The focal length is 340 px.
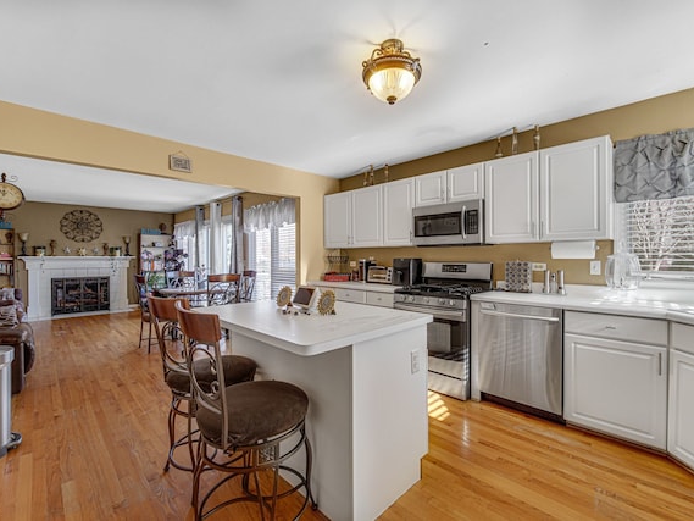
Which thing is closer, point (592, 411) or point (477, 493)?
point (477, 493)

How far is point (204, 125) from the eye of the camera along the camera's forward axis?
9.99 feet

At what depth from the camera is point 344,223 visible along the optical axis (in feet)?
14.9

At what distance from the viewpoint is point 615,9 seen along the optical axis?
5.29ft

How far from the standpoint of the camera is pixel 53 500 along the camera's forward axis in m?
1.78

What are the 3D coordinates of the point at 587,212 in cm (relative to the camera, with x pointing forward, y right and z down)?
(257, 185, -37)

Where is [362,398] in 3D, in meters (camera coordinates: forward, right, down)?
(1.52, 0.07, 0.62)

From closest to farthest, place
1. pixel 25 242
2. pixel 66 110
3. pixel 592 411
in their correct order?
pixel 592 411
pixel 66 110
pixel 25 242

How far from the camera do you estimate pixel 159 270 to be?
28.7 ft

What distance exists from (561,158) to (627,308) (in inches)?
49.2

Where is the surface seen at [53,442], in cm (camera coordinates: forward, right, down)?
(235, -200, 124)

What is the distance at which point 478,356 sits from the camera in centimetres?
287

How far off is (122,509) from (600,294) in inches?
134

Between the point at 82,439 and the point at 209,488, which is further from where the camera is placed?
the point at 82,439

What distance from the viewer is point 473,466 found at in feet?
6.54

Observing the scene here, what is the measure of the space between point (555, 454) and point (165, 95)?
3609 millimetres

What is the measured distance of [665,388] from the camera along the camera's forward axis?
2.01m

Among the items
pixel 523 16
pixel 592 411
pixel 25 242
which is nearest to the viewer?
pixel 523 16

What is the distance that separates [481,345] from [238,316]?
2034 millimetres

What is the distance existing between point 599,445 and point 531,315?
35.9 inches

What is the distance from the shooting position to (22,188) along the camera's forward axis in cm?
587

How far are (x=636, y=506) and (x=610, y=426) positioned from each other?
0.65 m

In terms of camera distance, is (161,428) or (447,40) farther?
(161,428)
